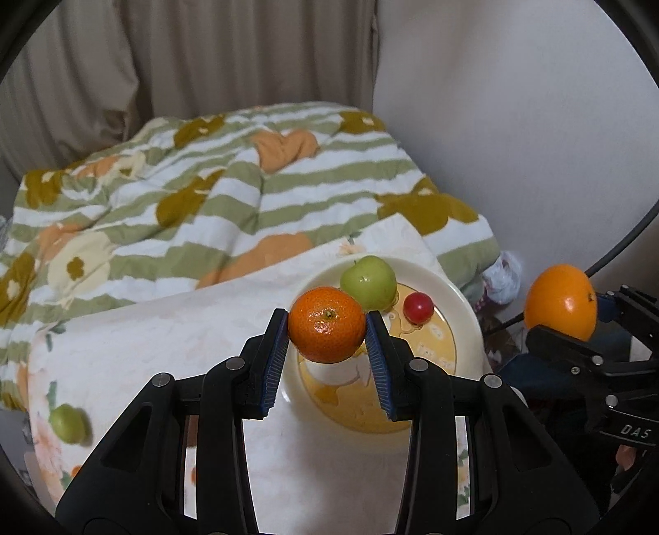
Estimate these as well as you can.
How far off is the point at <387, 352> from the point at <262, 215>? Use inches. 22.3 inches
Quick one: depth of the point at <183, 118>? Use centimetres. 98.9 centimetres
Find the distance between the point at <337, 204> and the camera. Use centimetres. 56.8 centimetres
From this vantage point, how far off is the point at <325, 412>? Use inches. 7.6 inches
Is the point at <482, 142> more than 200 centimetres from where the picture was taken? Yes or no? No
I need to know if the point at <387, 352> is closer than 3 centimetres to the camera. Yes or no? No
